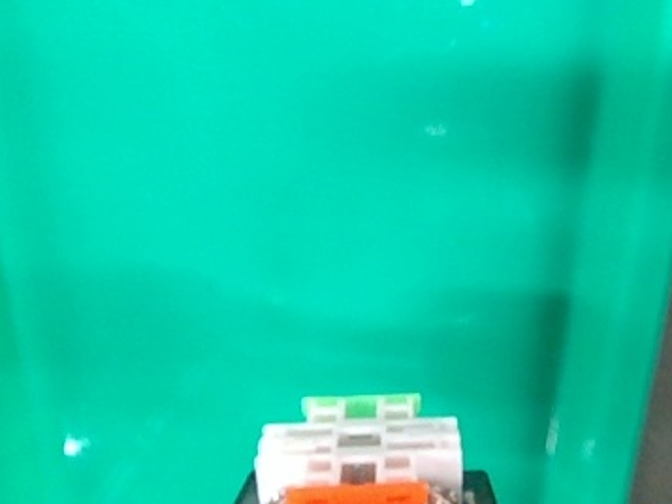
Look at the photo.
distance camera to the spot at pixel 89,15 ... 251 millimetres
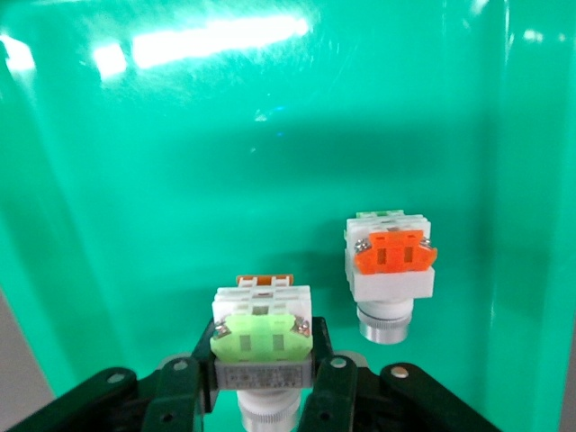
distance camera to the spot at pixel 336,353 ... 134 millimetres
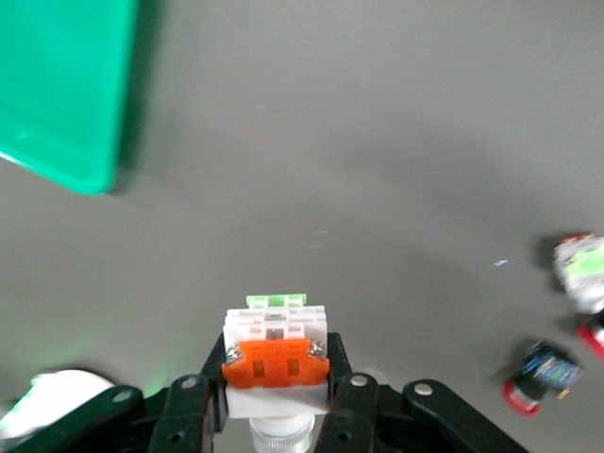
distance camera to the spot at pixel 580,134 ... 281 millimetres
